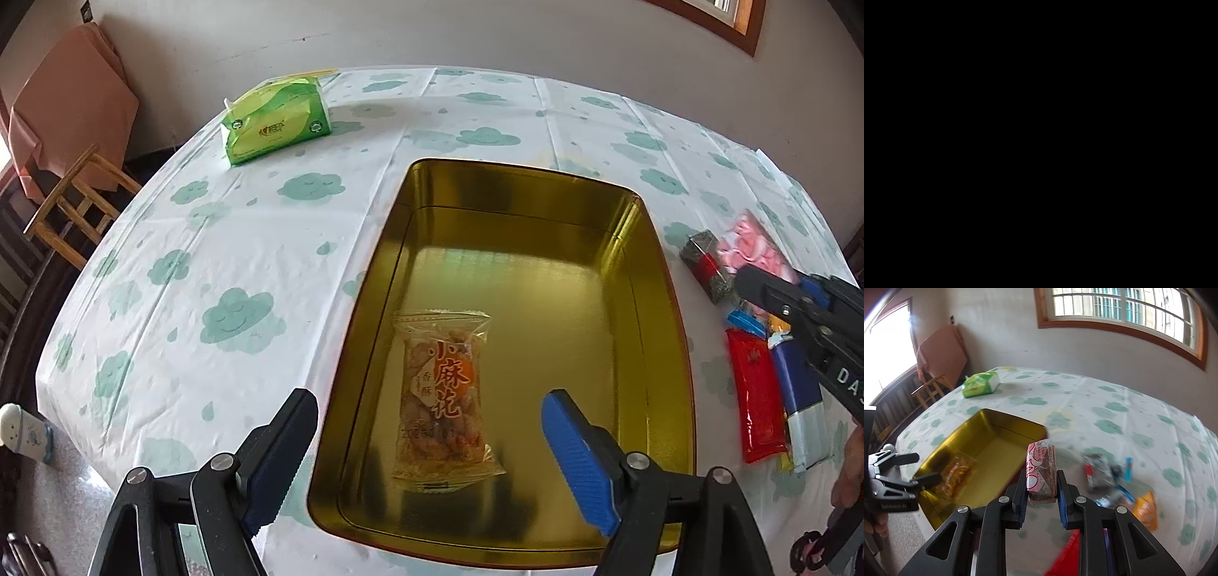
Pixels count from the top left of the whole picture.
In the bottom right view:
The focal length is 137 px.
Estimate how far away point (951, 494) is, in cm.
18.9
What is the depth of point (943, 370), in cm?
154.8
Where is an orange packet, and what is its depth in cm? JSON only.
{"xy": [1146, 512], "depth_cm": 11.8}
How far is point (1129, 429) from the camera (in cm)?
27.2
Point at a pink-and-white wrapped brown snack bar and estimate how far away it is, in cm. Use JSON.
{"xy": [1041, 467], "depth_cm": 10.3}
